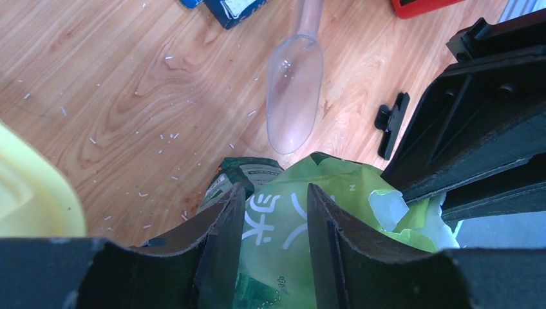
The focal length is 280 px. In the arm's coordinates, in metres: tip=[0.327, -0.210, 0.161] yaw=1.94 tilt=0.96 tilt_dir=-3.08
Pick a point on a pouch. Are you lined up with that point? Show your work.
Pouch: at (282, 237)
Where the gripper would land if lowered straight down: (268, 188)
Gap right in the picture ≈ 0.002 m
Gap up in the picture ≈ -0.024 m
Picture right, in the arm's axes = (cos(yaw), sin(yaw)) = (cos(1.94), sin(1.94)) = (-0.361, 0.933)
Picture up, in the arm's axes = (-sin(yaw), cos(yaw)) = (-0.933, -0.361)
Move = gap right * picture right + gap up * picture up = 0.002 * (-0.361, 0.933) + (-0.024) * (-0.933, -0.361) = (0.022, 0.011) m
New position = tip + move = (0.327, -0.210) + (0.022, 0.011) = (0.349, -0.199) m
Length of the move = sqrt(0.022^2 + 0.011^2) = 0.025 m
Lined up (within 0.02 m)? 0.025 >= 0.02, so no
